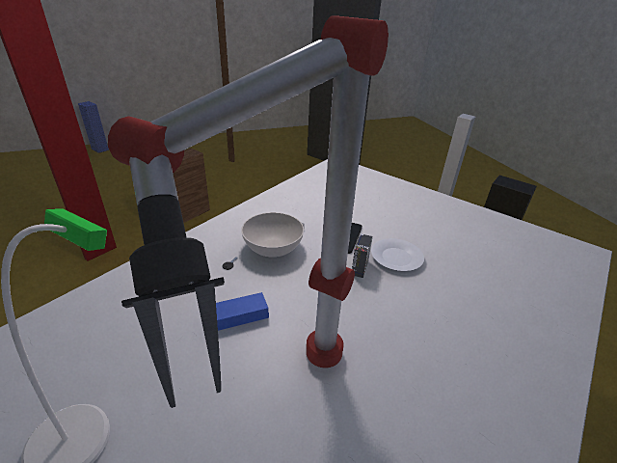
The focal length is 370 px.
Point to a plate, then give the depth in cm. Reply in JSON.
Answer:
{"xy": [397, 255], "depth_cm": 101.1}

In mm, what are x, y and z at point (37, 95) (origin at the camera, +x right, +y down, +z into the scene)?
(-1294, -646, 1785)

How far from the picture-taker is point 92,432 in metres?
0.582

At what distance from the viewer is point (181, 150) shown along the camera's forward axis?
43.2cm

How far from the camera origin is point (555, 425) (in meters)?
0.642

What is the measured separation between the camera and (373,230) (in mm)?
1113

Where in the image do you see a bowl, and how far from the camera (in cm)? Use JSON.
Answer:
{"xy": [272, 233], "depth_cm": 105.5}

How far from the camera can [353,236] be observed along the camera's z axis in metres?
1.066

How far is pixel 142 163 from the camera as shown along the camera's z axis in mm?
399

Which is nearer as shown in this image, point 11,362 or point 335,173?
point 335,173

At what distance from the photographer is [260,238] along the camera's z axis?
40.88 inches

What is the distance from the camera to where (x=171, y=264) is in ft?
1.173

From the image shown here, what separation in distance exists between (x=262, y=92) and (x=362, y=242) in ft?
1.879

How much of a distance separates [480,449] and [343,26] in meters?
0.652

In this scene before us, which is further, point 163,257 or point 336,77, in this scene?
point 336,77

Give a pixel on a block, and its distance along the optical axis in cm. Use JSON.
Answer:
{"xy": [241, 311], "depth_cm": 78.5}

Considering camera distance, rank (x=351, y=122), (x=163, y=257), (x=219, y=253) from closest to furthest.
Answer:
(x=163, y=257)
(x=351, y=122)
(x=219, y=253)

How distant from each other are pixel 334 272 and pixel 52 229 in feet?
1.258

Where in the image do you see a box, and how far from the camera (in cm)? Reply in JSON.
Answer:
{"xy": [362, 255], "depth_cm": 89.7}

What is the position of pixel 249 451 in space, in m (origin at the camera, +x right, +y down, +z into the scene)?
(-0.093, 0.345, 0.586)

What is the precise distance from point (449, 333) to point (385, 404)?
23.5 centimetres
